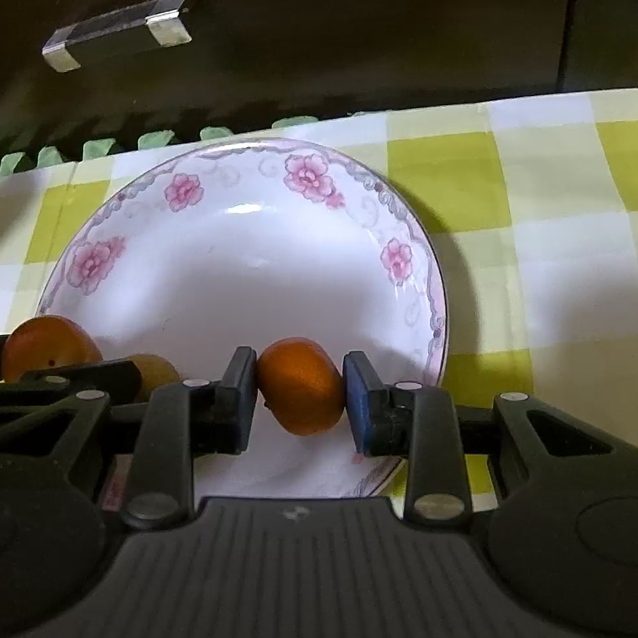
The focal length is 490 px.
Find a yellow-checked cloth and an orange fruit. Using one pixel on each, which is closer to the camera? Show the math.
Yellow-checked cloth: pixel (616, 280), depth: about 17.4 cm
Orange fruit: pixel (299, 380), depth: about 12.5 cm
Compare the depths: 12.5 < 17.4
Closer: orange fruit
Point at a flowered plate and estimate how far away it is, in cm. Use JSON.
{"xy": [256, 244], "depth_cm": 22.5}
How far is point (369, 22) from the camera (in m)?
0.213
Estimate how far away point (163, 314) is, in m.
0.222
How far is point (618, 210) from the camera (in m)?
0.186
